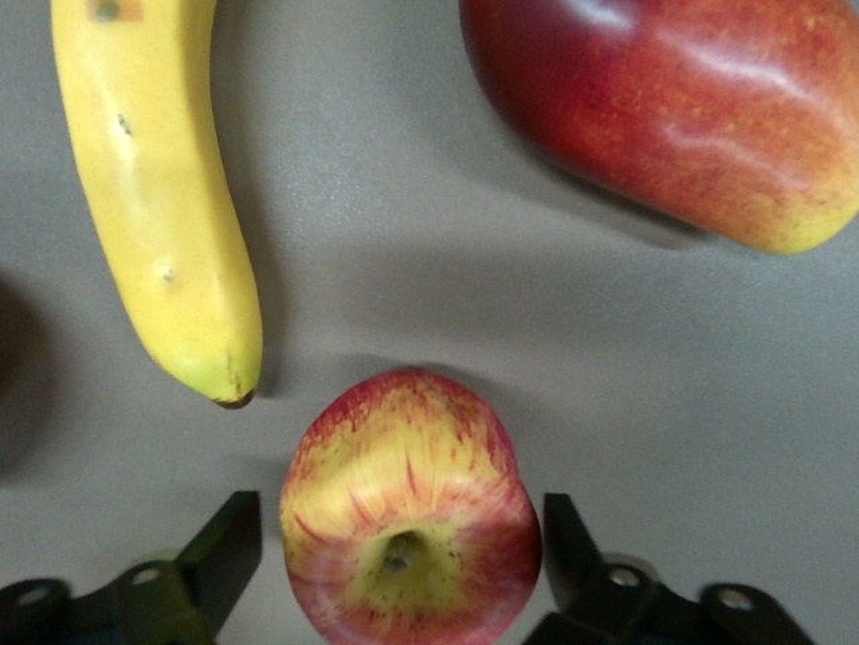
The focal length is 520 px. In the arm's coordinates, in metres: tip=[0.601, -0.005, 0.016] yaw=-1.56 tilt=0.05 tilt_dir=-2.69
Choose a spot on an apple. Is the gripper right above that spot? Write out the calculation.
Apple: at (410, 508)
Where the gripper would land: (401, 525)
Gap right in the picture ≈ 0.004 m
Gap up in the picture ≈ 0.028 m
Picture right, in the arm's axes = (cos(yaw), sin(yaw)) = (cos(-1.56), sin(-1.56)) = (0.011, -1.000)
Picture up, in the arm's axes = (-sin(yaw), cos(yaw)) = (1.000, 0.011)
Move = gap right × picture right + gap up × picture up = 0.004 × (0.011, -1.000) + 0.028 × (1.000, 0.011) = (0.028, -0.004) m
Target = tip + move = (0.601, -0.005) + (0.028, -0.004) = (0.629, -0.009) m
Distance to move = √(0.028² + (-0.004)²) = 0.028 m
Lined up (within 0.02 m)? 0.028 ≥ 0.02, so no
